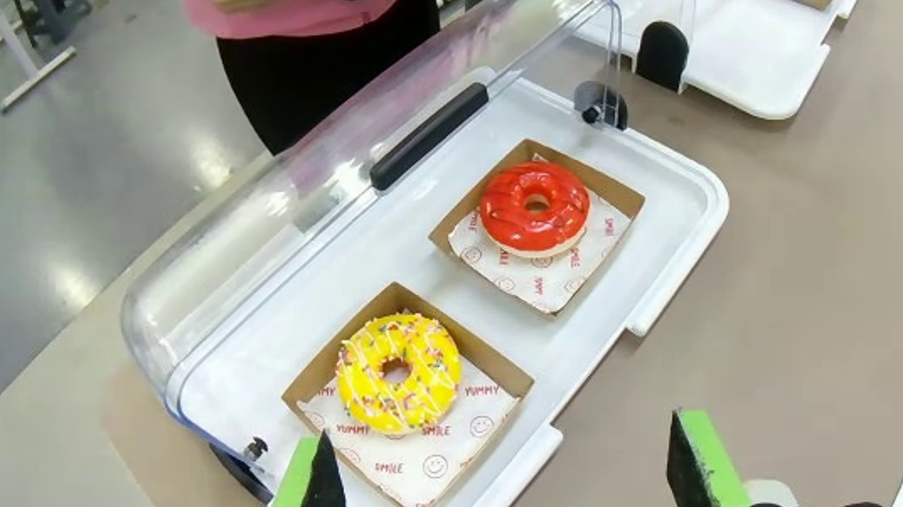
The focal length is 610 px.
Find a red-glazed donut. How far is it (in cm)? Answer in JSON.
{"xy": [533, 206], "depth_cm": 51.8}
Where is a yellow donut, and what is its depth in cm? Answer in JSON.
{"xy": [410, 341], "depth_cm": 44.4}
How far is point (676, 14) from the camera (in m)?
0.583
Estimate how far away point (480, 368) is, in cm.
46.2
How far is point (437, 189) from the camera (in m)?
0.569
